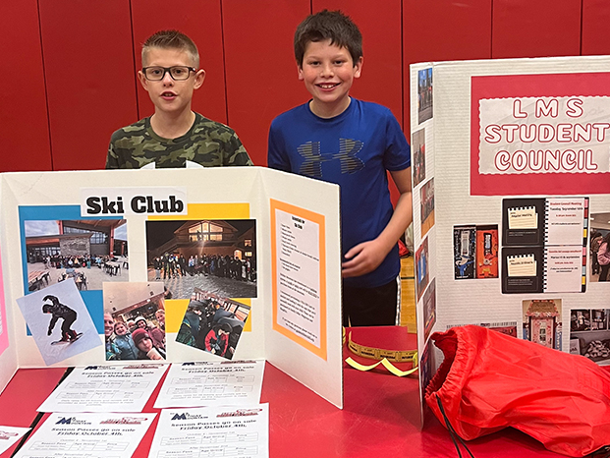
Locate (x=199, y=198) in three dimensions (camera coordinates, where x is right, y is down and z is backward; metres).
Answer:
(-0.25, -0.07, -1.63)

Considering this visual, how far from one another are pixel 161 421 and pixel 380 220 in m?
1.08

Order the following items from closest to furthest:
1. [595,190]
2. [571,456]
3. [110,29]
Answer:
[571,456], [595,190], [110,29]

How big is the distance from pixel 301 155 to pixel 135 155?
565 millimetres

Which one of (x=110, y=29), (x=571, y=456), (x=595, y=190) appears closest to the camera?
(x=571, y=456)

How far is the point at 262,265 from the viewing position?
1.65 metres

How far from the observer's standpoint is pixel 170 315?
1.67m

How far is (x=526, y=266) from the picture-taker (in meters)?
1.57

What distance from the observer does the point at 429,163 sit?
1499 mm

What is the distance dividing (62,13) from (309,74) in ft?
11.5

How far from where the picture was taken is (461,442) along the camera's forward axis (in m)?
1.33

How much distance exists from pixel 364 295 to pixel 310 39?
846 mm

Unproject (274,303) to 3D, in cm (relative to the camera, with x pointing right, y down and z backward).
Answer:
(-7, 17, -163)

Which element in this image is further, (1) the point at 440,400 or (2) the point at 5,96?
(2) the point at 5,96

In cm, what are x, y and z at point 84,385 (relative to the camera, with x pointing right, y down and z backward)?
(-50, 36, -159)

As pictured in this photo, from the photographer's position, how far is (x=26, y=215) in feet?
5.40

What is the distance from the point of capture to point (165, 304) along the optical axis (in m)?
1.67

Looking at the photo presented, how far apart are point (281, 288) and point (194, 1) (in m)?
3.88

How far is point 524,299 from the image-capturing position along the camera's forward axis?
5.20 ft

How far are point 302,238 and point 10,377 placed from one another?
30.1 inches

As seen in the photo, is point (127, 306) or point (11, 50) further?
point (11, 50)

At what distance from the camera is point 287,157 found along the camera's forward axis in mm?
2285

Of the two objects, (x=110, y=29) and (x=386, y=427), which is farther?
(x=110, y=29)
